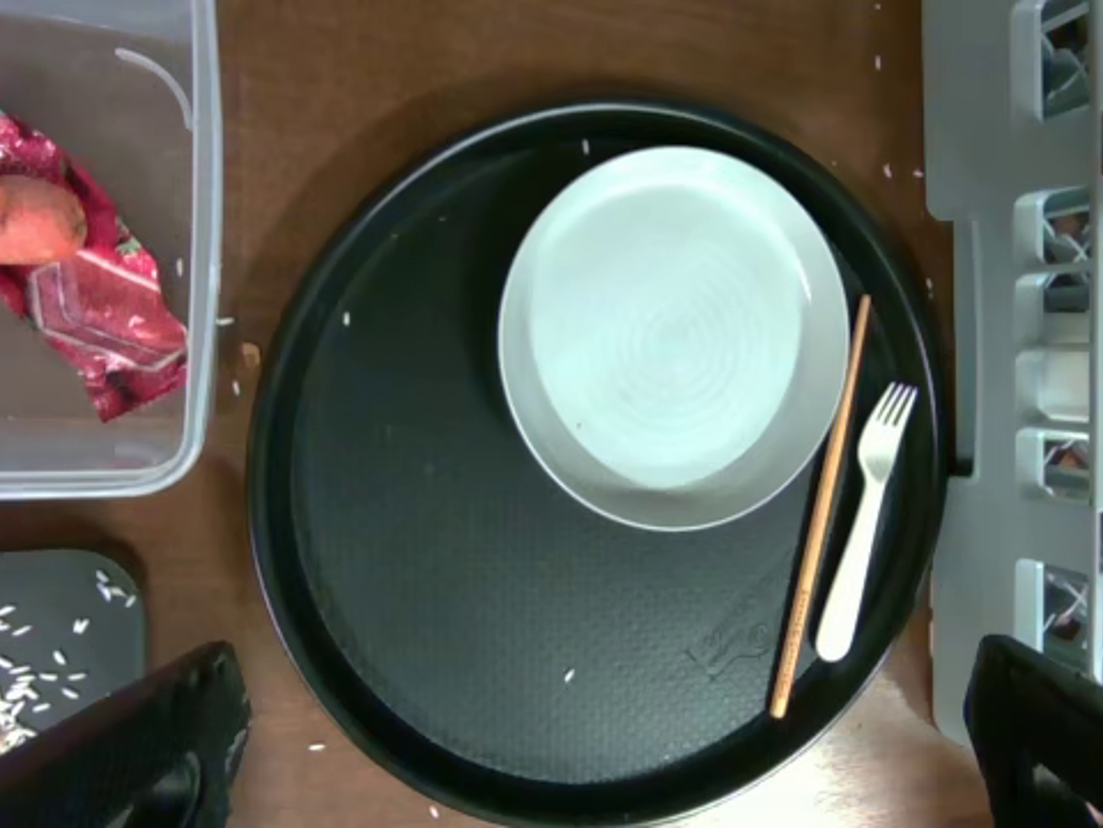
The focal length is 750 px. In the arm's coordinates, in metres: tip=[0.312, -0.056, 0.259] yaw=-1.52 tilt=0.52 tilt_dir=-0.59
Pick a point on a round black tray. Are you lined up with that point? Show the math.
Round black tray: pixel (531, 642)
Where the gripper would land: (426, 459)
Offset right in the picture ≈ 0.050 m
Offset up in the picture ≈ -0.093 m
Picture right, in the arm's axes = (cos(yaw), sin(yaw)) = (cos(-1.52), sin(-1.52)) = (0.051, -0.999)
Picture up, in the arm's axes = (-sin(yaw), cos(yaw)) = (0.999, 0.051)
Move = offset right × picture right + offset up × picture up = 0.050 × (0.051, -0.999) + (-0.093) × (0.999, 0.051) = (-0.090, -0.055) m
Target = tip + move = (0.312, -0.056) + (-0.090, -0.055) = (0.222, -0.111) m
Distance to move = √((-0.090)² + (-0.055)²) = 0.105 m
Lined up (within 0.02 m)? 0.105 ≥ 0.02, so no
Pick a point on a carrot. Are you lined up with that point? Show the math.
Carrot: pixel (1, 219)
Where the gripper would land: (426, 459)
Offset right in the picture ≈ -0.151 m
Offset up in the picture ≈ 0.094 m
Picture right, in the arm's axes = (cos(yaw), sin(yaw)) = (cos(-1.52), sin(-1.52)) = (0.051, -0.999)
Picture up, in the arm's axes = (-sin(yaw), cos(yaw)) = (0.999, 0.051)
Move = offset right × picture right + offset up × picture up = -0.151 × (0.051, -0.999) + 0.094 × (0.999, 0.051) = (0.086, 0.156) m
Target = tip + move = (0.312, -0.056) + (0.086, 0.156) = (0.398, 0.100) m
Distance to move = √(0.086² + 0.156²) = 0.178 m
Lined up (within 0.02 m)? 0.178 ≥ 0.02, so no
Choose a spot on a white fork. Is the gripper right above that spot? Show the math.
White fork: pixel (883, 428)
Where the gripper would land: (426, 459)
Offset right in the picture ≈ 0.251 m
Offset up in the picture ≈ 0.010 m
Picture right, in the arm's axes = (cos(yaw), sin(yaw)) = (cos(-1.52), sin(-1.52)) = (0.051, -0.999)
Picture up, in the arm's axes = (-sin(yaw), cos(yaw)) = (0.999, 0.051)
Move = offset right × picture right + offset up × picture up = 0.251 × (0.051, -0.999) + 0.010 × (0.999, 0.051) = (0.023, -0.250) m
Target = tip + move = (0.312, -0.056) + (0.023, -0.250) = (0.335, -0.306) m
Distance to move = √(0.023² + (-0.250)²) = 0.251 m
Lined up (within 0.02 m)? 0.251 ≥ 0.02, so no
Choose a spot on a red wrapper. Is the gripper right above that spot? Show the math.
Red wrapper: pixel (88, 297)
Where the gripper would land: (426, 459)
Offset right in the picture ≈ -0.132 m
Offset up in the picture ≈ 0.069 m
Picture right, in the arm's axes = (cos(yaw), sin(yaw)) = (cos(-1.52), sin(-1.52)) = (0.051, -0.999)
Picture up, in the arm's axes = (-sin(yaw), cos(yaw)) = (0.999, 0.051)
Move = offset right × picture right + offset up × picture up = -0.132 × (0.051, -0.999) + 0.069 × (0.999, 0.051) = (0.062, 0.135) m
Target = tip + move = (0.312, -0.056) + (0.062, 0.135) = (0.374, 0.079) m
Distance to move = √(0.062² + 0.135²) = 0.149 m
Lined up (within 0.02 m)? 0.149 ≥ 0.02, so no
